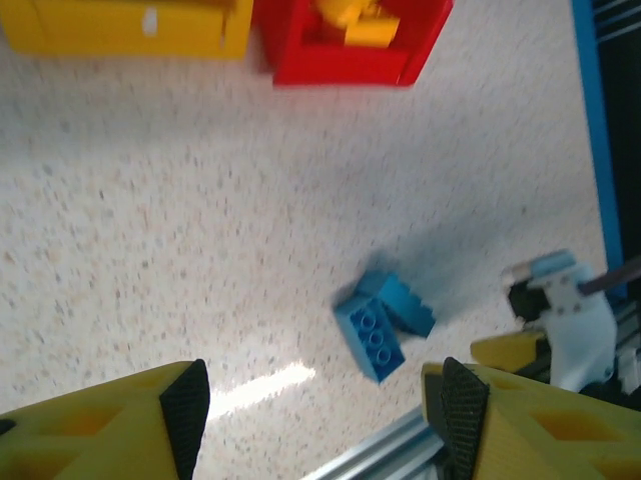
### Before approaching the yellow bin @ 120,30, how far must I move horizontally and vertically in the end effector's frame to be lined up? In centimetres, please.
left 10.9 cm; up 7.9 cm

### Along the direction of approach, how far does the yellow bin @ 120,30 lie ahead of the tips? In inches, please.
6.3 in

